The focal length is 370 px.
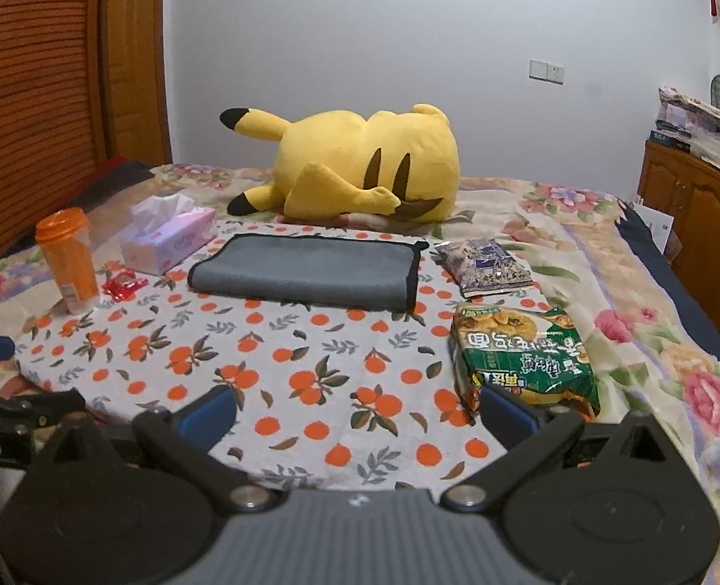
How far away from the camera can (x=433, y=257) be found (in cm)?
56.2

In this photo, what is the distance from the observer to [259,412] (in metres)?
0.296

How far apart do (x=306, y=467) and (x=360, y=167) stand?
56.2cm

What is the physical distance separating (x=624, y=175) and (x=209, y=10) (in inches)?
89.39

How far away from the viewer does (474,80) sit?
55.38 inches

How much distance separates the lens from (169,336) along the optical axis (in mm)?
377

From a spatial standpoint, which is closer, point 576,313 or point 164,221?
point 576,313

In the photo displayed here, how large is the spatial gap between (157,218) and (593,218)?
948 millimetres

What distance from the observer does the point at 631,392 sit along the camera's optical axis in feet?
1.026

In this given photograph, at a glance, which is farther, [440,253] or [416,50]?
[416,50]

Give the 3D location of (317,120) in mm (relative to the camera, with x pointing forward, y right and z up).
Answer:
(691, -86, 350)

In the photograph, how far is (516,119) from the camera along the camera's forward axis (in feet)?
4.757

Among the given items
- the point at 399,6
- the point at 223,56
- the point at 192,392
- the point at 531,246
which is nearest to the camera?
the point at 192,392

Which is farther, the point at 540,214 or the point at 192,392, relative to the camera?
the point at 540,214

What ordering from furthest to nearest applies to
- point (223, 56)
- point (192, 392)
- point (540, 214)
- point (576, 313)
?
point (223, 56)
point (540, 214)
point (576, 313)
point (192, 392)

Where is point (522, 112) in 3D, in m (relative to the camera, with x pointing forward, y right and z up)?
(1.425, 0.739, 0.826)

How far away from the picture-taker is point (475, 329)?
0.340 m

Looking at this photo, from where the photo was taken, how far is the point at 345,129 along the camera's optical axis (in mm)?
679

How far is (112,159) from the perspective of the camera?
33.88 inches

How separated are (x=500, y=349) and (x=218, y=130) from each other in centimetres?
192.6

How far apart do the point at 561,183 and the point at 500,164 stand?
1.064 ft

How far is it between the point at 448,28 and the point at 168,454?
1783 millimetres

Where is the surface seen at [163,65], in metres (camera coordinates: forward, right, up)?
(1.537, -1.077, 1.255)
